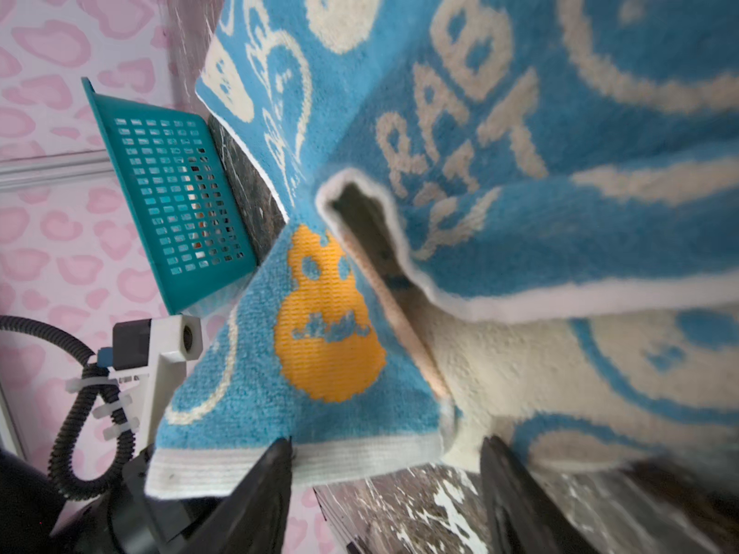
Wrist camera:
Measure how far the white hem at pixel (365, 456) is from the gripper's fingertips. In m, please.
About 0.009 m.
